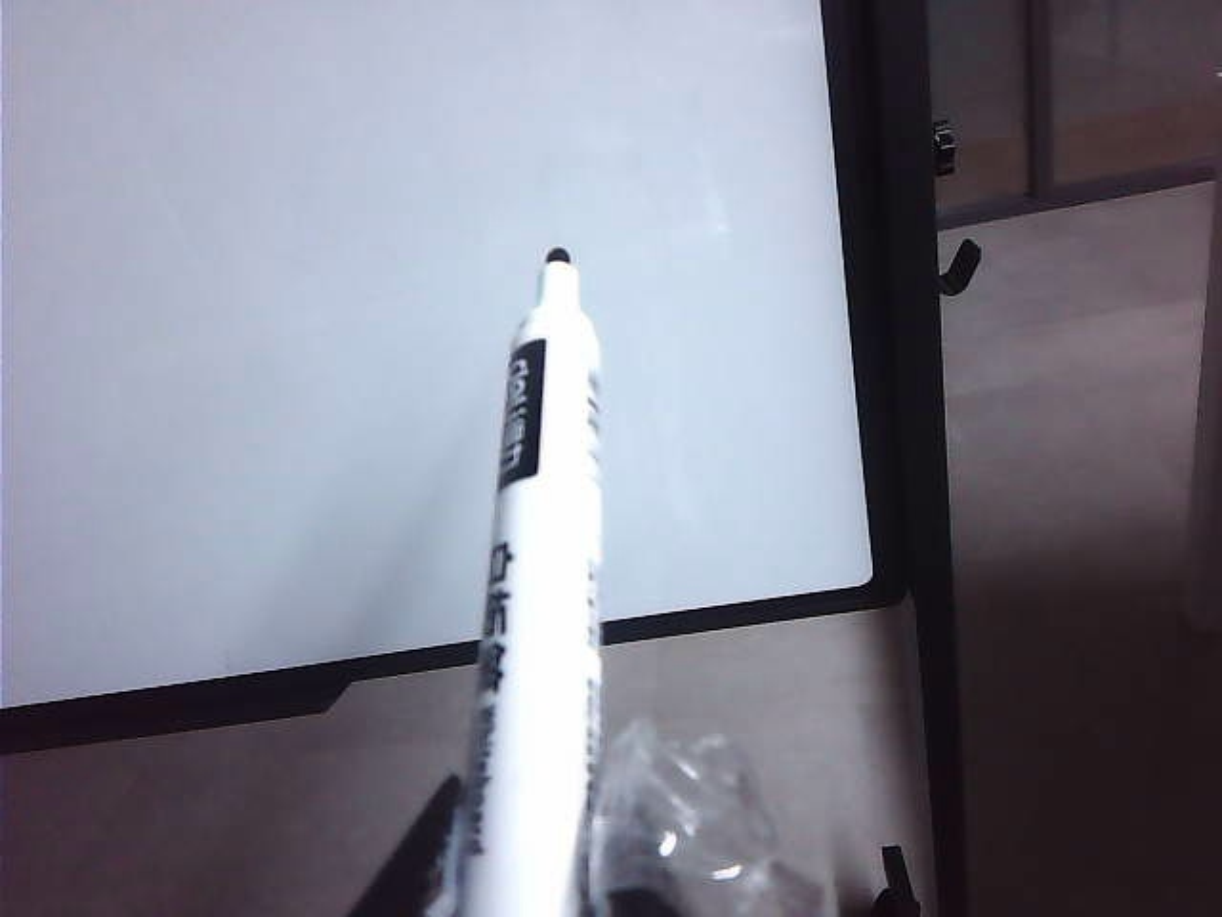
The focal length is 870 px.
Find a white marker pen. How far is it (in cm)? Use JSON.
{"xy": [524, 839], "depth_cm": 8.4}
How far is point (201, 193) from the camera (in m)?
0.39
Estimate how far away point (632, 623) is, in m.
0.49
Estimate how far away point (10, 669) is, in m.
0.53
